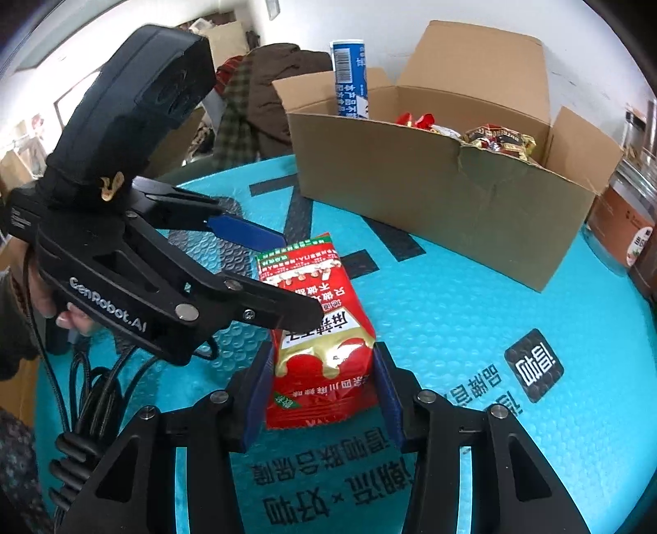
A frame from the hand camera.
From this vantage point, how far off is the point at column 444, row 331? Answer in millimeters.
129 millimeters
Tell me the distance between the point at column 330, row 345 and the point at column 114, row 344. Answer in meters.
0.174 meters
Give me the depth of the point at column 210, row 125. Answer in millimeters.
1346 millimeters
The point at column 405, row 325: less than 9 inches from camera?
yes
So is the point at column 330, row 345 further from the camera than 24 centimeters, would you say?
no
